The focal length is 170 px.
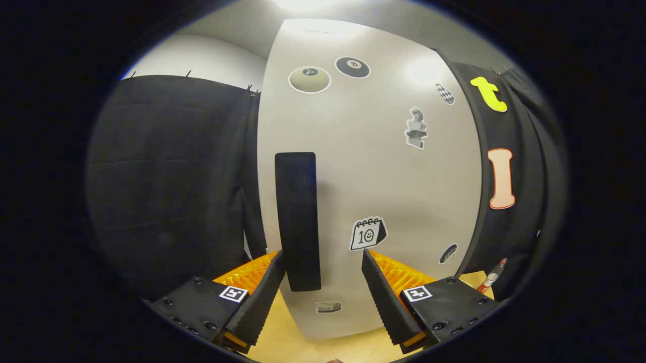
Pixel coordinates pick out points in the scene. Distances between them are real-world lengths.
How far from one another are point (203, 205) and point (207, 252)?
0.262 m

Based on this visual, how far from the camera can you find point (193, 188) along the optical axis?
0.584 metres

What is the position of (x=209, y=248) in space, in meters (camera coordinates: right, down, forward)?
(-0.563, 0.330, 0.592)

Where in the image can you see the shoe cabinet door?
[373,166]

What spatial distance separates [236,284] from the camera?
0.261 feet

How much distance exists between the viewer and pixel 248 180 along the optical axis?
0.838 m

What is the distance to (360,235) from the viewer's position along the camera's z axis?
169mm

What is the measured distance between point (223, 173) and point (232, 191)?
120mm

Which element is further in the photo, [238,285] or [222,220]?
[222,220]

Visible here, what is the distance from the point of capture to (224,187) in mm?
725

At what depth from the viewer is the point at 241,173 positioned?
0.835 m

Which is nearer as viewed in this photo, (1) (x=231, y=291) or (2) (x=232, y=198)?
(1) (x=231, y=291)

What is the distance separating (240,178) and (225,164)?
4.97 inches

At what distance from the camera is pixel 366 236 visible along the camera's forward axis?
17.0 cm

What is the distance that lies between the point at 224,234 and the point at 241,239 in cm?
11.5

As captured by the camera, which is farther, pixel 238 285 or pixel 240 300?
pixel 238 285

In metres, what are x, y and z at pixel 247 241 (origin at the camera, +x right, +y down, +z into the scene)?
(-0.443, 0.341, 0.798)

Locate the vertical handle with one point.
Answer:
(298, 222)

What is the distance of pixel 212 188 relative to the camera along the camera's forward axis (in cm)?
67.1
